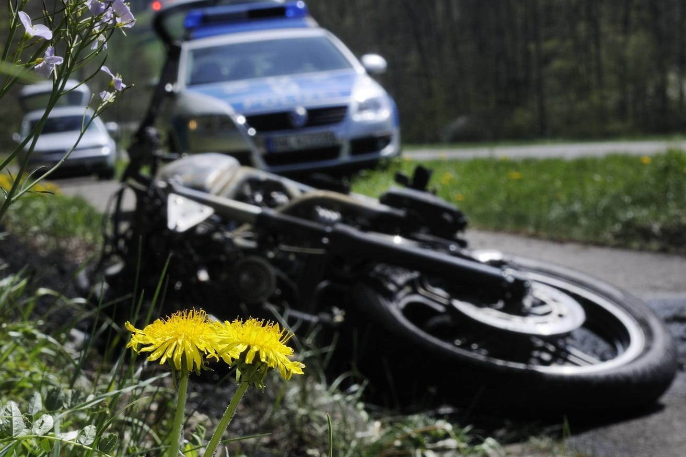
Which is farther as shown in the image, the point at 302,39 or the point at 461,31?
the point at 461,31

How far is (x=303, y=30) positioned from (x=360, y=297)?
24.1 feet

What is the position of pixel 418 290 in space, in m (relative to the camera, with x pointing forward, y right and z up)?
(3.54, 0.30, -0.24)

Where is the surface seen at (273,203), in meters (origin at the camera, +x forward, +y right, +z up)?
(4.04, -0.31, 0.11)

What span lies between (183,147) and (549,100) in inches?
1465

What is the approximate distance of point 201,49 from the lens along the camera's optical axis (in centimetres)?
980

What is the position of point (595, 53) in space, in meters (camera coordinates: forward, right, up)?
(41.77, 11.80, 8.17)

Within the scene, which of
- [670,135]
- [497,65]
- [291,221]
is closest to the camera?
[291,221]

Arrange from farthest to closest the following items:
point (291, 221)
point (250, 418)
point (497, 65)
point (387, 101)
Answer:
1. point (497, 65)
2. point (387, 101)
3. point (291, 221)
4. point (250, 418)

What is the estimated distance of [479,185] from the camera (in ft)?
30.7

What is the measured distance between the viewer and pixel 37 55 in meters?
1.12

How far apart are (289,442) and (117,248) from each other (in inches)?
64.6

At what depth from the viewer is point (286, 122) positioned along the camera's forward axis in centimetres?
851

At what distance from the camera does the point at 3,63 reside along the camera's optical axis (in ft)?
3.08

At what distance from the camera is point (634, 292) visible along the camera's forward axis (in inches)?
200

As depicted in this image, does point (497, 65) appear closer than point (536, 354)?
No

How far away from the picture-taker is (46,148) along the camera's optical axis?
20.6m

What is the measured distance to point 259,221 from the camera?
3.39 m

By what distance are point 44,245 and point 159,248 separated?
3.54 m

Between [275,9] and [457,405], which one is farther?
[275,9]

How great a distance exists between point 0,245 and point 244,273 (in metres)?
2.81

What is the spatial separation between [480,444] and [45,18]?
2001 millimetres

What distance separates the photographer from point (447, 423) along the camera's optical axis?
273 cm
